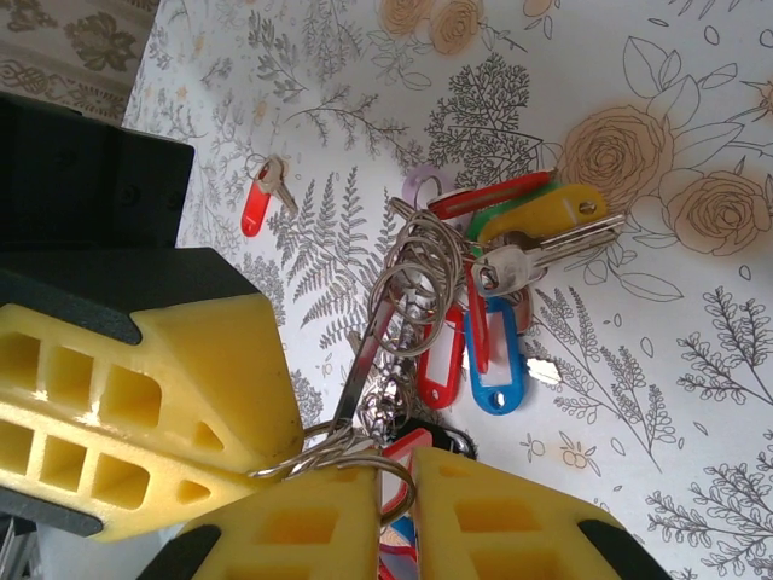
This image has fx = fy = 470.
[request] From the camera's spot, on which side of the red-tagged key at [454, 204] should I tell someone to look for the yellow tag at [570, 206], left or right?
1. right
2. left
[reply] 1
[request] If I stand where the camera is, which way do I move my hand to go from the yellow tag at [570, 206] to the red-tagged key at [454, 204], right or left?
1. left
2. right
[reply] 1
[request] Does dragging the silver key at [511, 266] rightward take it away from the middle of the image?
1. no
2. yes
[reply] 2
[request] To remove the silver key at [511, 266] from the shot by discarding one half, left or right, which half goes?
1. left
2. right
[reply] 2
